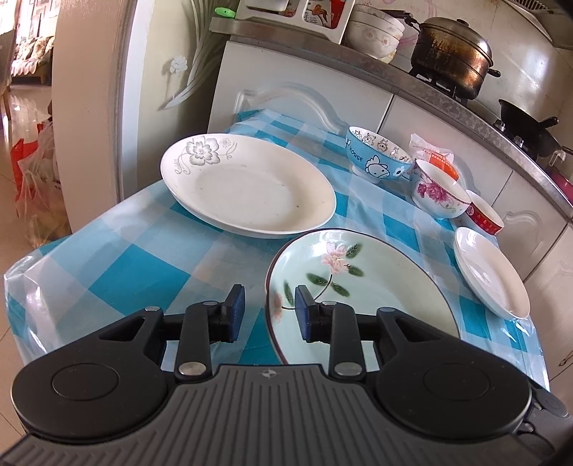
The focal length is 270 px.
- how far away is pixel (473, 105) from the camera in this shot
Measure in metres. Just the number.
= 0.823
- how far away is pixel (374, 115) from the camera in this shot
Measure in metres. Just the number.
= 0.533
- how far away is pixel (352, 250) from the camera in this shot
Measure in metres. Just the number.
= 0.234
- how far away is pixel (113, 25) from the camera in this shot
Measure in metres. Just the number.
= 0.281
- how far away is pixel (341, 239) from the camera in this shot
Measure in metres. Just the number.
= 0.232
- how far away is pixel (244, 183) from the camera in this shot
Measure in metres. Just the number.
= 0.296
